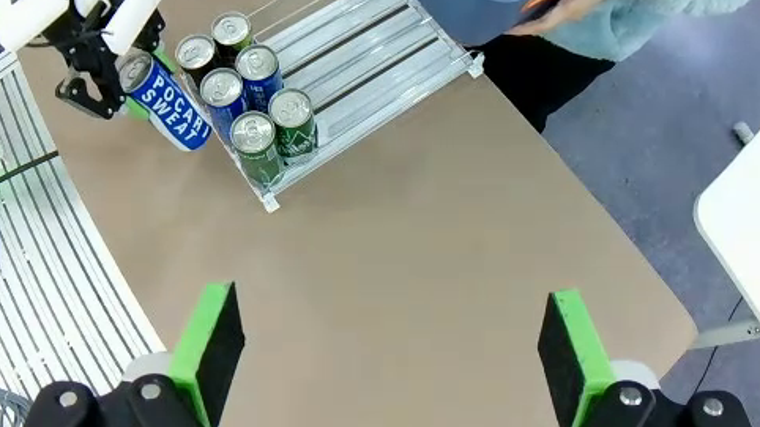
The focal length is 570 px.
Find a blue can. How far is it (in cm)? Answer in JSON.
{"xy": [178, 118], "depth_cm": 58.6}
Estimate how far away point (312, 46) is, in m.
0.841
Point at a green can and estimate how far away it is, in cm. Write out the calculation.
Location: (290, 107)
Opposite edges: (276, 130), (314, 120)
Size in the image = sqrt((314 - 276)^2 + (130 - 120)^2) = 39 px
True size ≈ 4.6 cm
Distance from the camera = focal length * true size / size in the image = 570 * 4.6 / 39 = 67.2 cm
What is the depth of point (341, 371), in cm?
67.0
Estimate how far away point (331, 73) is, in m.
0.824
